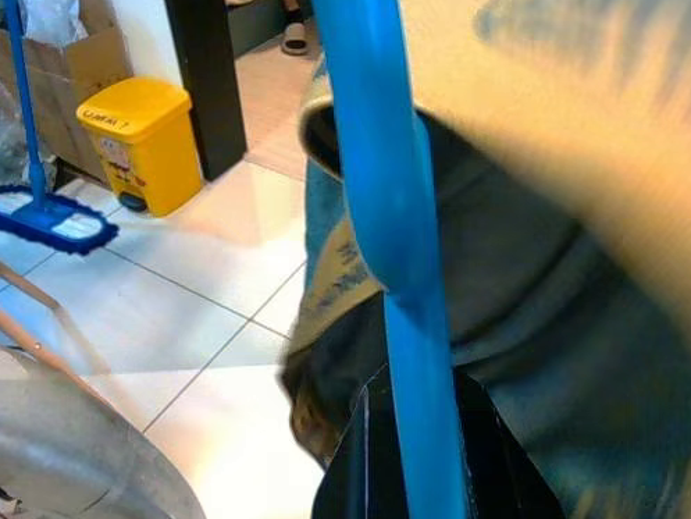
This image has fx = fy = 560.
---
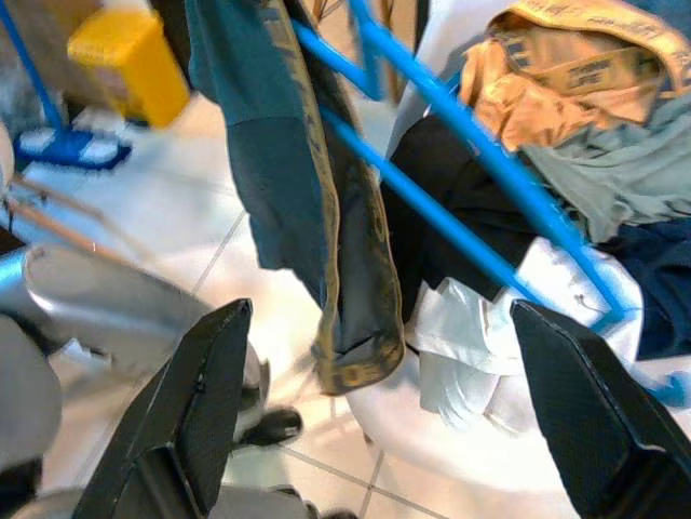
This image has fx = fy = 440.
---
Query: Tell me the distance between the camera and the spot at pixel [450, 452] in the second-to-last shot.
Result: Maybe 6.3 cm.
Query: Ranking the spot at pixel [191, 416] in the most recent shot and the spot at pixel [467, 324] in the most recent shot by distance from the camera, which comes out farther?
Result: The spot at pixel [467, 324] in the most recent shot.
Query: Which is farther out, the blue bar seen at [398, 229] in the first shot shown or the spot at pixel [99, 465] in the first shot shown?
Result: Probably the spot at pixel [99, 465] in the first shot shown.
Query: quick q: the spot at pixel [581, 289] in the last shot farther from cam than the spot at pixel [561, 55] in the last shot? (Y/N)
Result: N.
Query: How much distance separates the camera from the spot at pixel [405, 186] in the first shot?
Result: Maybe 5.9 cm.
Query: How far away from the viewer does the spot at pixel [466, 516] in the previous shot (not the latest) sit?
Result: 6.5 cm.
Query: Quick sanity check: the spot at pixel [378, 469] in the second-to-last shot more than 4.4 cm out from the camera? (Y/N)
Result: Y.
